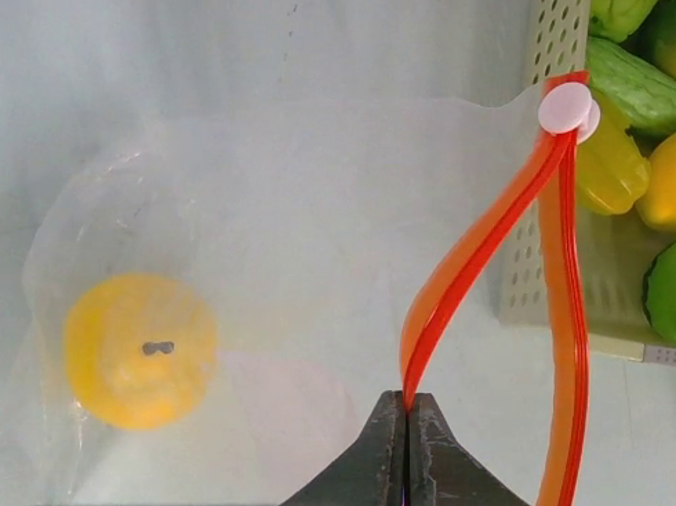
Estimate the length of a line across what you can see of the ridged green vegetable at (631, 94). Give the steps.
Real span ≈ 3.6 cm
Edges: (622, 111), (650, 65)
Apparent span = sqrt((650 - 622)^2 + (111 - 65)^2) = 54 px
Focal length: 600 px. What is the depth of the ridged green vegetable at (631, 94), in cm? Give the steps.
Distance from the camera = focal length * real span / apparent span = 600 * 3.6 / 54 = 40.0 cm
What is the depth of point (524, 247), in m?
0.378
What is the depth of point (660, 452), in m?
0.454
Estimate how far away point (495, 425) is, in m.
0.406
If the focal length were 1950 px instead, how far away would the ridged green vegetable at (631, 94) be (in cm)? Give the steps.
Distance from the camera = focal length * real span / apparent span = 1950 * 3.6 / 54 = 130.0 cm
